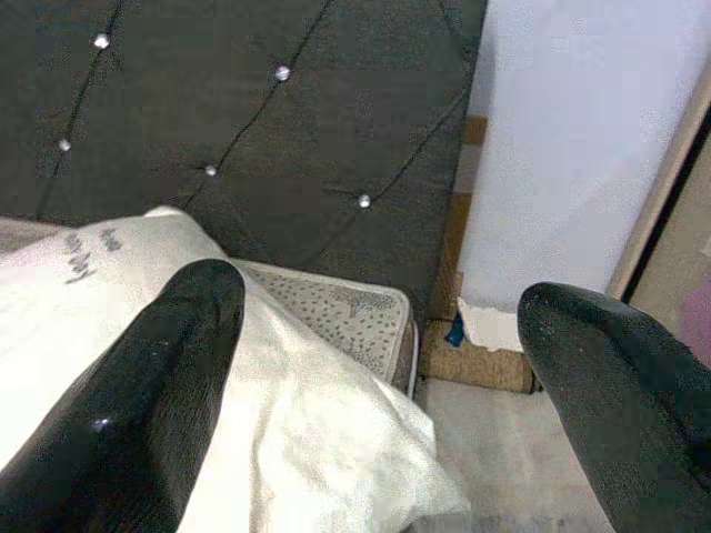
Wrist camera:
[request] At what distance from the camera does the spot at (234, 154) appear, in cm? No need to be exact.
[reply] roughly 72 centimeters
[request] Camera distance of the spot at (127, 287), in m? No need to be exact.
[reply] roughly 0.47 meters
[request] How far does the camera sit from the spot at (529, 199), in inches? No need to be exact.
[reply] roughly 41 inches
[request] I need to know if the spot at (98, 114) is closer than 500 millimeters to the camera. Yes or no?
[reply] no
